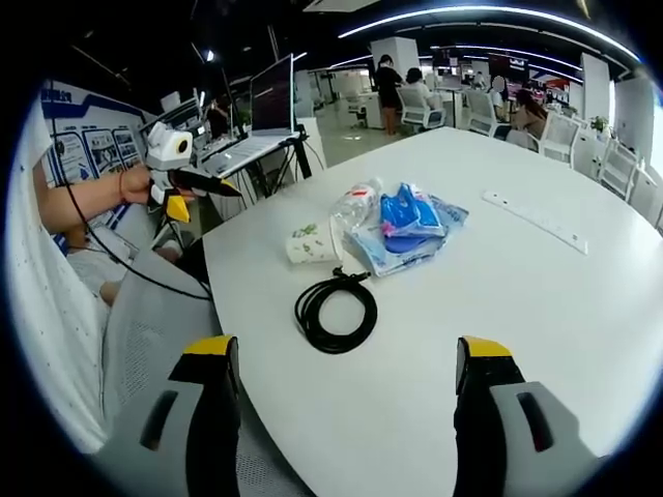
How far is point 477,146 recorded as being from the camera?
2.247 feet

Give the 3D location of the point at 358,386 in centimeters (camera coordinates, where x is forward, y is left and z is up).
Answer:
(20.3, -1.8, -16.1)

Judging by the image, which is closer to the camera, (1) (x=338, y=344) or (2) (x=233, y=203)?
(1) (x=338, y=344)

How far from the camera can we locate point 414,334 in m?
0.238

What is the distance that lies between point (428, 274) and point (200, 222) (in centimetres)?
263.5

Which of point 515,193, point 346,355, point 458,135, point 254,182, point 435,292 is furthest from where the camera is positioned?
point 254,182

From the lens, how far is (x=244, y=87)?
3.735 metres

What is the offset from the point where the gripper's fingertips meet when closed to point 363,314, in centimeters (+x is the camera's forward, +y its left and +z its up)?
(14.8, -1.5, -4.0)

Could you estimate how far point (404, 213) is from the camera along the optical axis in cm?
38.0

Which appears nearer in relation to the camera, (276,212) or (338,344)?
(338,344)

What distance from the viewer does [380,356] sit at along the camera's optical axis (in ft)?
0.745

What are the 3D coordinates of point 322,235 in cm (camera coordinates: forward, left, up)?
(32.8, 3.0, 0.9)

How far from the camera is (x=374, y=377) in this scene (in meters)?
0.209

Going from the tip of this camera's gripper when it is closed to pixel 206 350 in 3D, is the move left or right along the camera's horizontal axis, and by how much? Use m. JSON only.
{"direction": "left", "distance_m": 0.074}

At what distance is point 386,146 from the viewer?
77.6 centimetres

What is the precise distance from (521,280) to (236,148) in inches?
32.95

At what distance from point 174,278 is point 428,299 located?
0.404 meters

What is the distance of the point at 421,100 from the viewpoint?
7.336 feet

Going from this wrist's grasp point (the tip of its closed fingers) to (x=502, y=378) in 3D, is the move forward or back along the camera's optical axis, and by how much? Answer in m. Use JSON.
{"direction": "back", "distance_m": 0.074}

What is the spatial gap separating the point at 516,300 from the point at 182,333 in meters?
0.477

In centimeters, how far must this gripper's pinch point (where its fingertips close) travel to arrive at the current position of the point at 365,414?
13.7

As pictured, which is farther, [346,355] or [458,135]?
[458,135]

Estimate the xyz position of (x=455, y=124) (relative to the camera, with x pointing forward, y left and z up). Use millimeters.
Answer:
(2854, -1834, 1911)

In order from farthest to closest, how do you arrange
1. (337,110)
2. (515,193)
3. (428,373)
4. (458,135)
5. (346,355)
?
(337,110)
(458,135)
(515,193)
(346,355)
(428,373)

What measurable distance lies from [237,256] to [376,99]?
4.014 m

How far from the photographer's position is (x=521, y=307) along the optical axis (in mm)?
218

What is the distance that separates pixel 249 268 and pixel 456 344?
363 millimetres
